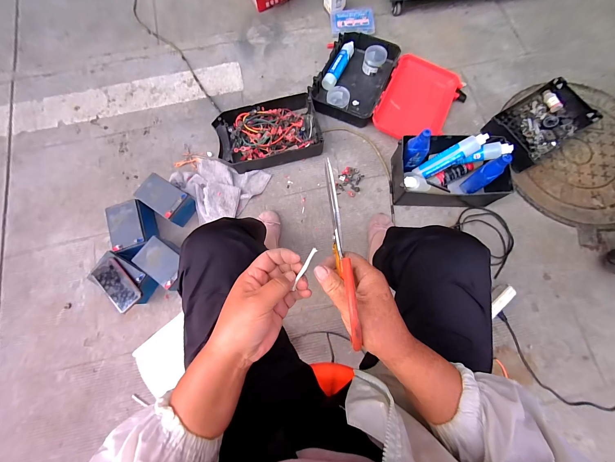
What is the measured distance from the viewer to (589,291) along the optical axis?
0.771 meters

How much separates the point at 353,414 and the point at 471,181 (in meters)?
0.795

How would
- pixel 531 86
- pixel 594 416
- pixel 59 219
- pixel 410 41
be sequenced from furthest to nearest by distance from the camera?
pixel 410 41 > pixel 531 86 > pixel 59 219 > pixel 594 416

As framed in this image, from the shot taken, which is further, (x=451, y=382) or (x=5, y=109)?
(x=5, y=109)

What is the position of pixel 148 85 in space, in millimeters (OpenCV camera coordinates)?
(-637, -582, 1035)

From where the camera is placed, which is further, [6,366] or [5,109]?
[5,109]

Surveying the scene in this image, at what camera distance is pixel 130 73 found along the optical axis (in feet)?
3.444

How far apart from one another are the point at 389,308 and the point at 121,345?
2.841 ft

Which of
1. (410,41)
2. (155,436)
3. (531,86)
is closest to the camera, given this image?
(155,436)

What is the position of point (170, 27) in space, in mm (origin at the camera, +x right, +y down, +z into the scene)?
(-585, -872, 1107)

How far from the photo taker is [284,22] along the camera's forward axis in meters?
1.113

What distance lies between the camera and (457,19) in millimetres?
1084

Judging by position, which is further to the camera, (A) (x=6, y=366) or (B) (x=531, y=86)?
(B) (x=531, y=86)

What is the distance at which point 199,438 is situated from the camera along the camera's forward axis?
0.821 feet

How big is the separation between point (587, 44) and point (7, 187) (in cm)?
227.9

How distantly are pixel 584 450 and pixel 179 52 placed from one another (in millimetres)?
1890

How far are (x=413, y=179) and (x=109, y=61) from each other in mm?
1301

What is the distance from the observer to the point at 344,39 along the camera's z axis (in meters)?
1.014

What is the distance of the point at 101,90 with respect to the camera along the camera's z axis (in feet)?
3.369

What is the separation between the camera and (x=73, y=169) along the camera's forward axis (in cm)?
92.6

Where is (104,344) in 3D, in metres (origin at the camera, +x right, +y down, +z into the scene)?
(-0.611, 0.341, 0.777)

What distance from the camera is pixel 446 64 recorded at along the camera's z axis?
105.3 centimetres

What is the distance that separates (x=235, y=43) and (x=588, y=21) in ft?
4.768
